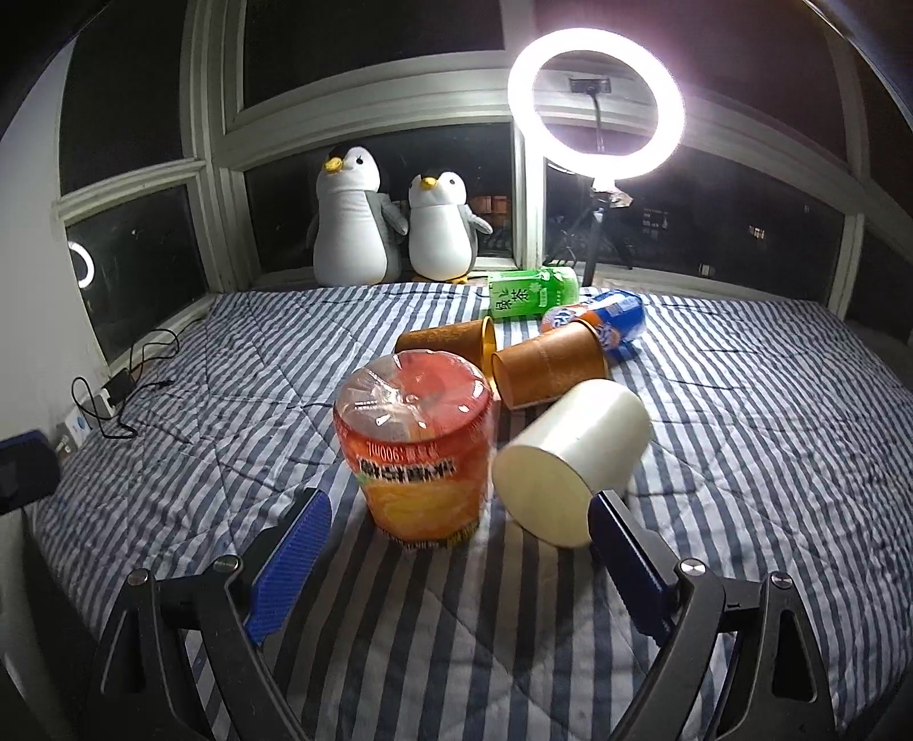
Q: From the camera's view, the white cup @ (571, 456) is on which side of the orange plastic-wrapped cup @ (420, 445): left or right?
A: right
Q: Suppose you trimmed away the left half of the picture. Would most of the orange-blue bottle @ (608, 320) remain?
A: yes
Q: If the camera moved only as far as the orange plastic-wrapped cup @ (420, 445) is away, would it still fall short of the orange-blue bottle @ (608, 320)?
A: yes
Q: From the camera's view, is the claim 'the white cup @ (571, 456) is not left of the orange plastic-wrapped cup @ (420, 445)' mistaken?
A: no
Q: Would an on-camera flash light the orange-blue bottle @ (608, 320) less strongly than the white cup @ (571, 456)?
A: yes
